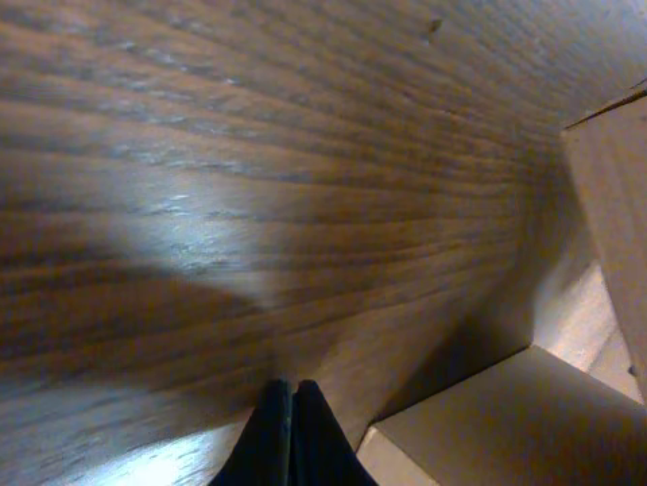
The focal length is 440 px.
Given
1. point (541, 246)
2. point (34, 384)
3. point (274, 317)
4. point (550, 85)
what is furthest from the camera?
point (541, 246)

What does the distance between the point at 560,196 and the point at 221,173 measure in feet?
0.56

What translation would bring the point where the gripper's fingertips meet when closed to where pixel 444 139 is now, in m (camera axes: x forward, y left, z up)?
(0.012, -0.035, 0.059)

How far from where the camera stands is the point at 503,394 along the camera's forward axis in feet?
0.67

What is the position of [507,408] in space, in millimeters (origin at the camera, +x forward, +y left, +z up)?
(190, -78, -71)

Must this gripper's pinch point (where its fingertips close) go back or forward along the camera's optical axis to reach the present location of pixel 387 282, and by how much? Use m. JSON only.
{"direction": "forward", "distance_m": 0.022}

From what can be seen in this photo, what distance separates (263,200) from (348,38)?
3.1 centimetres

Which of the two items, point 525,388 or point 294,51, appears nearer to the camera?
point 294,51

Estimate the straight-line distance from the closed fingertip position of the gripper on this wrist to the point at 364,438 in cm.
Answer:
6.7

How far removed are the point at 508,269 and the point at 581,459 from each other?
7.3 cm

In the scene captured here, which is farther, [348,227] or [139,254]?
[348,227]

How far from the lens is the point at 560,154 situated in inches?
6.69

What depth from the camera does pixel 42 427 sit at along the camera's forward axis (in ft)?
0.21

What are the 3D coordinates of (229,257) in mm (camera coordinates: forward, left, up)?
(74, 16, -2)

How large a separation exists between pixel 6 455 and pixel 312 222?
0.201 ft

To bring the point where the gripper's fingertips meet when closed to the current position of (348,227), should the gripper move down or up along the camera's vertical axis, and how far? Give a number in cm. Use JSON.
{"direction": "up", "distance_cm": 3.7}

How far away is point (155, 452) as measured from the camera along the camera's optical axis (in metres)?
0.08

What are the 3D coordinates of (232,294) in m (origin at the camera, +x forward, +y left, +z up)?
(0.079, 0.017, -0.009)

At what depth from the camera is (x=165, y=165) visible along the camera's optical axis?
59 millimetres

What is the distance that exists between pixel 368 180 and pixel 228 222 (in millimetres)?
35

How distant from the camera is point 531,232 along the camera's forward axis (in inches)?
7.31

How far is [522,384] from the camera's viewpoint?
0.22 metres

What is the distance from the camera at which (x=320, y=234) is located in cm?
8.9

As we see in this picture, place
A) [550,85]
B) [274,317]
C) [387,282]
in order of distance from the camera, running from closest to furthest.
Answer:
[274,317]
[387,282]
[550,85]

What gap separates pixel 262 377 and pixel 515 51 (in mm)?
101

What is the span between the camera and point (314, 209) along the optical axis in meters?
0.08

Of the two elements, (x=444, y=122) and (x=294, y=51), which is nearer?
(x=294, y=51)
